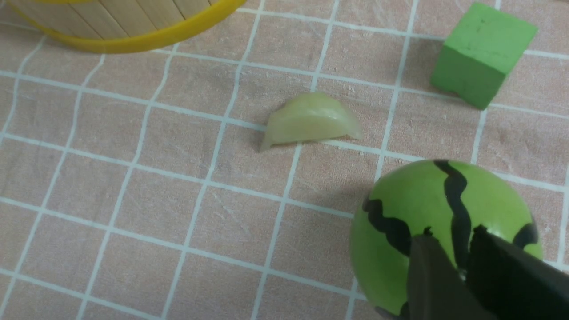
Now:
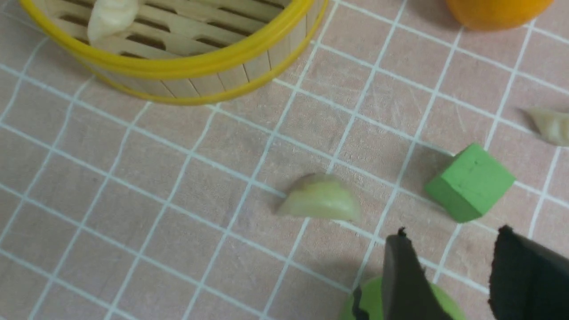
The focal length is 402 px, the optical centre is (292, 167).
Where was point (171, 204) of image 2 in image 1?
[138, 165]
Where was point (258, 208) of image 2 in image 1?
[238, 149]
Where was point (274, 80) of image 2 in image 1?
[234, 10]
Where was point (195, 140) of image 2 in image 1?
[155, 90]
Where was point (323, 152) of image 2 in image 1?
[302, 70]
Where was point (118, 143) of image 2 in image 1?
[71, 112]
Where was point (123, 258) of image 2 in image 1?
[92, 235]
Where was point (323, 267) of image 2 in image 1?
[327, 198]
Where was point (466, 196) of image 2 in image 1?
[480, 59]
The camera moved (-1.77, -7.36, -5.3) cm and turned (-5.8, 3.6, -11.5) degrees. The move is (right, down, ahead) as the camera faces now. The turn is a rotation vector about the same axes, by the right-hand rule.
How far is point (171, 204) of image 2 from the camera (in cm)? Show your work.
Same point in image 1: (138, 165)
Lens distortion: small
With the camera's turn undone = (138, 165) rotated by (5.8, -3.6, 11.5) degrees = (115, 89)
Shift in y = 89 − 204 = -115 px
Pixels from centre = 89 − 167 = -78 px
Depth = (focal length × move down − pixels from centre × move ahead) / shift = (402 × (-7.36) − (-78) × (-5.3)) / (-115) = (-2958.72 − 413.4) / (-115) = -3372.12 / (-115) = 29.3 cm
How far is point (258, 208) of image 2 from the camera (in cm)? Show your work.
Same point in image 1: (238, 149)
Lens distortion: small
With the camera's turn undone = (238, 149) rotated by (5.8, -3.6, 11.5) degrees = (220, 95)
Shift in y = 95 − 208 = -113 px
Pixels from centre = 95 − 167 = -72 px
Depth = (focal length × move down − pixels from centre × move ahead) / shift = (402 × (-7.36) − (-72) × (-5.3)) / (-113) = (-2958.72 − 381.6) / (-113) = -3340.32 / (-113) = 29.6 cm
